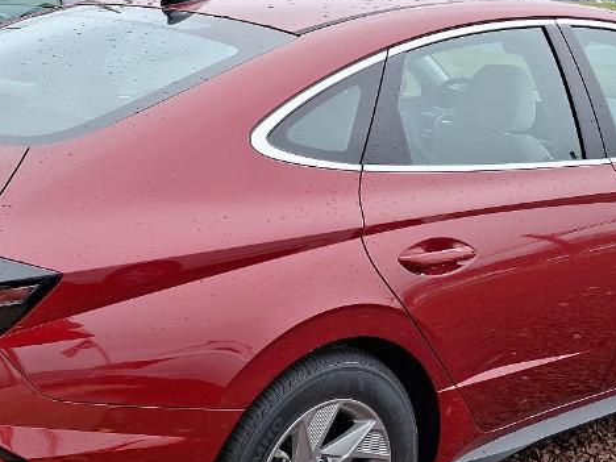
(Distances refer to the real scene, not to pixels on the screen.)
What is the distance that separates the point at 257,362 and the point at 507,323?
0.98 meters

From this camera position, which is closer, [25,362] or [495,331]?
[25,362]

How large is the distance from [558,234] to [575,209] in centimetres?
12

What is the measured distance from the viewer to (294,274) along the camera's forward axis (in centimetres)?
274

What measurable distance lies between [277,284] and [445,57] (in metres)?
1.09

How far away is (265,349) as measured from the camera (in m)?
2.64

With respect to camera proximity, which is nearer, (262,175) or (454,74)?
(262,175)

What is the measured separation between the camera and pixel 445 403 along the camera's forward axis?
3217 millimetres

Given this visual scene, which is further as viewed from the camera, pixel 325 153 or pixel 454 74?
pixel 454 74

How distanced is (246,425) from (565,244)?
1283mm

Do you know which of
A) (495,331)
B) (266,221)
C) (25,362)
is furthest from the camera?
(495,331)

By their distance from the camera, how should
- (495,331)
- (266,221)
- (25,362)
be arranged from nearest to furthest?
(25,362), (266,221), (495,331)

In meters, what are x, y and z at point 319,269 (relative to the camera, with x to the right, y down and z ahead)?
(0.03, 0.09, 2.79)

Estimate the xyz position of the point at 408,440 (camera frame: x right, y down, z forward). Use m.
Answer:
(0.27, 0.56, 3.11)

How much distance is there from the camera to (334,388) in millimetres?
2845

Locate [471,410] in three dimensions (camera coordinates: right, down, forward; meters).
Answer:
(0.47, 0.51, 3.32)

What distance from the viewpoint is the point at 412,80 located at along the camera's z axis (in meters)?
3.25

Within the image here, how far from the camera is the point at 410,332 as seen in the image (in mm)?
3020

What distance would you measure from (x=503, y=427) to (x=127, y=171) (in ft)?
4.94

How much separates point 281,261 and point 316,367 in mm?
283

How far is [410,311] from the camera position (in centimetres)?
301

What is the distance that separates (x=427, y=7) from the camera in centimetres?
347

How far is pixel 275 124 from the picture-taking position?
2.88 meters
